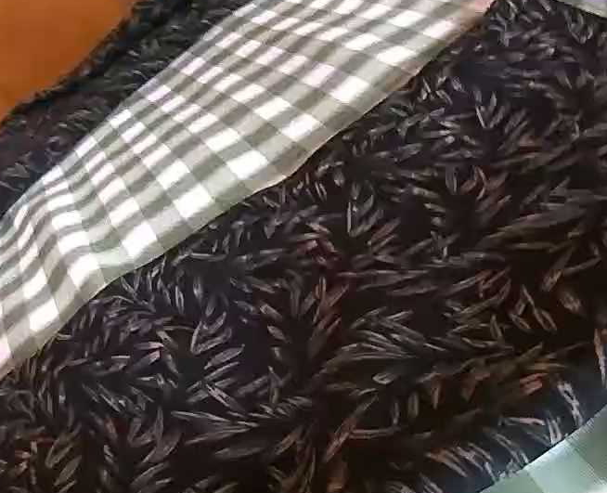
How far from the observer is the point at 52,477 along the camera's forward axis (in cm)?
15.3

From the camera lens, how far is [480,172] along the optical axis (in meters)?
0.170

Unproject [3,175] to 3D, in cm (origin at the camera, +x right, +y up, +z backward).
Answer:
(-19.6, 5.6, -34.2)

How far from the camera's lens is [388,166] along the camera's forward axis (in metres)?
0.187

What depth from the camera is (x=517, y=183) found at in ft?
0.527

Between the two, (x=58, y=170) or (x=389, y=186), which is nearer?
(x=389, y=186)

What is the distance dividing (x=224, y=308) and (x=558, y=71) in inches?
5.77

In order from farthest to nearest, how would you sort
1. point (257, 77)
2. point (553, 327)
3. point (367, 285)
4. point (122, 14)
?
point (122, 14), point (257, 77), point (367, 285), point (553, 327)

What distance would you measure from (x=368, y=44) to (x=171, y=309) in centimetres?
17.0

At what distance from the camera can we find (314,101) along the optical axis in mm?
252

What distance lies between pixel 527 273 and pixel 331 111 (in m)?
0.127

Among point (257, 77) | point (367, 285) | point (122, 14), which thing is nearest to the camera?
point (367, 285)

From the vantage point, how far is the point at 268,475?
0.416ft

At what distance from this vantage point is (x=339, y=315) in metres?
0.153

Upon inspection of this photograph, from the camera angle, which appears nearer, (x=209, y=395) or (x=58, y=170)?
(x=209, y=395)

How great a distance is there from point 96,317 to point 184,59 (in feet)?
0.778

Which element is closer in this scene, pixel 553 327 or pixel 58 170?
pixel 553 327

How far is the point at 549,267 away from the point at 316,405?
0.224ft

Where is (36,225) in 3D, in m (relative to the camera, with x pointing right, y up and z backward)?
(-0.149, 0.018, -0.300)

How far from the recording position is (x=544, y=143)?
0.167 meters

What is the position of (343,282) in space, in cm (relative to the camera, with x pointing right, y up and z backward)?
(1.1, -1.0, -16.1)

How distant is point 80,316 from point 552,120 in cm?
17.6

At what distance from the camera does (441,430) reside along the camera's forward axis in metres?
0.112
